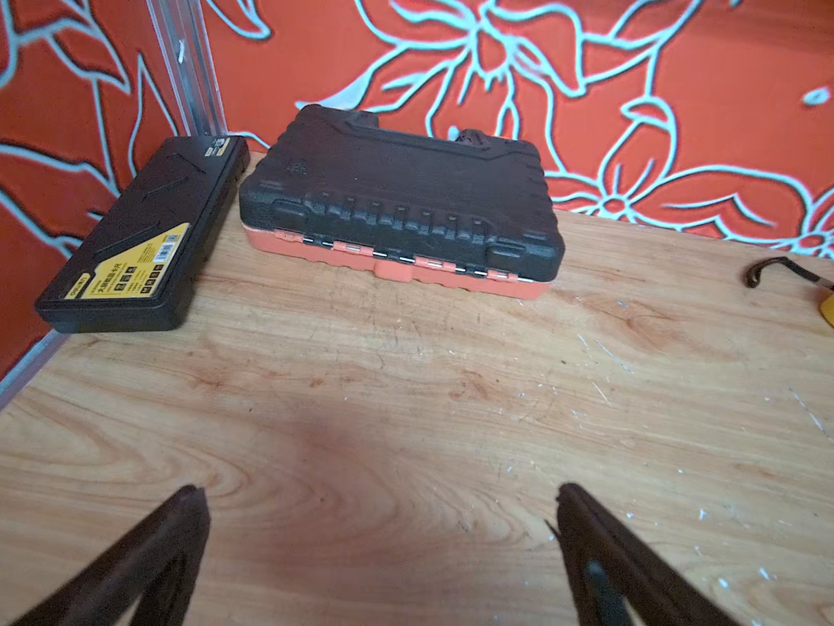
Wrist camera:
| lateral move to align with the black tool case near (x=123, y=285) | 18.2 centimetres left |
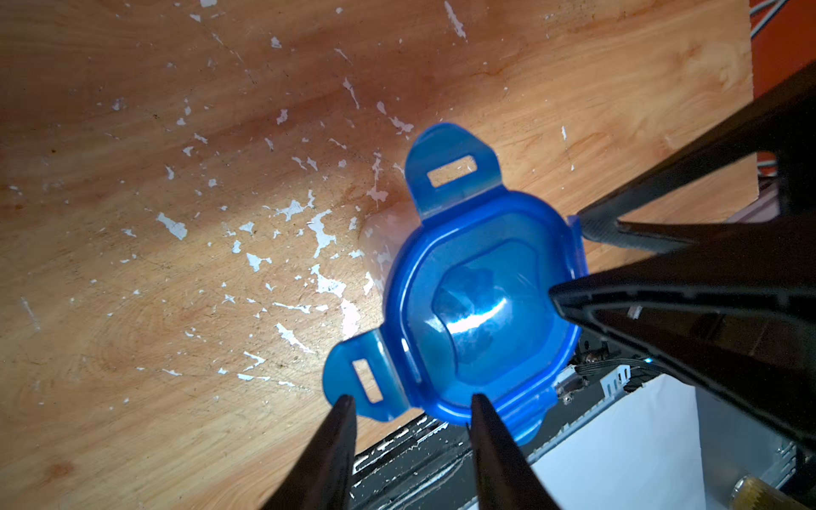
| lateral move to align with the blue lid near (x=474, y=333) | 2.3 centimetres right |
